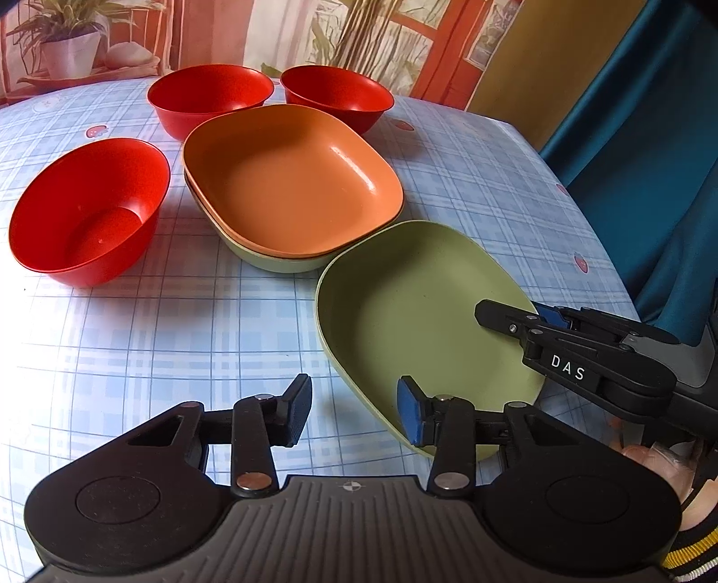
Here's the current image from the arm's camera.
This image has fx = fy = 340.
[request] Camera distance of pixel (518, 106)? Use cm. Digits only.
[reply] 48.6
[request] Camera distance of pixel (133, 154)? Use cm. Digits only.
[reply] 16.5
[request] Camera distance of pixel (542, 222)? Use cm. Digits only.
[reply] 32.8
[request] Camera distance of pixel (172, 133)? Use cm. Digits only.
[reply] 21.2
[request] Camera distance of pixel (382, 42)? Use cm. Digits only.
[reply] 38.0
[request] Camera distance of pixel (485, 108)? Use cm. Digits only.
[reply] 47.7
